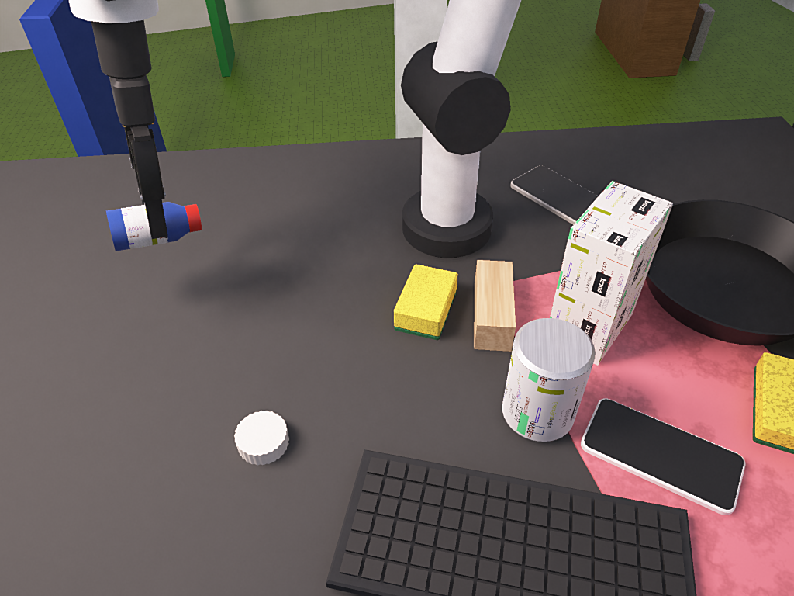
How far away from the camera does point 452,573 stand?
532 millimetres

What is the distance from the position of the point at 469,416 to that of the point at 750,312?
1.219ft

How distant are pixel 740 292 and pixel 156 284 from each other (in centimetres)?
72.9

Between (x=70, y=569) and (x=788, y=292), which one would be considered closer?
(x=70, y=569)

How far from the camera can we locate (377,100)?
2.471m

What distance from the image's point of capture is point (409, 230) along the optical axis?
0.836 metres

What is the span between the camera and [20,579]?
0.548 metres

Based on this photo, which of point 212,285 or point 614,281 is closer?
point 614,281

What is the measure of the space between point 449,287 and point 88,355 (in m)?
0.424

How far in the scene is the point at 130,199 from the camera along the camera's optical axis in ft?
3.070

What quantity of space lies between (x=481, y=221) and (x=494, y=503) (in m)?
0.388

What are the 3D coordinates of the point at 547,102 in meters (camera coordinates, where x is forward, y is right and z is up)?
(2.443, 0.580, 0.754)

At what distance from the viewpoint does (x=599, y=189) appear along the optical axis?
938 mm

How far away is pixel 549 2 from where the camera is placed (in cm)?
314.8

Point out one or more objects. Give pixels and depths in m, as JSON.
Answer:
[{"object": "sponge", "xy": [426, 302], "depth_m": 0.731}, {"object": "keyboard", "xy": [502, 537], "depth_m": 0.553}]

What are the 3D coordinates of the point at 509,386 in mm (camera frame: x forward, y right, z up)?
(618, 110, -87)

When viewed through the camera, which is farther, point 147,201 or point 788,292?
point 788,292

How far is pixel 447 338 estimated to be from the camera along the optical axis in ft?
2.416
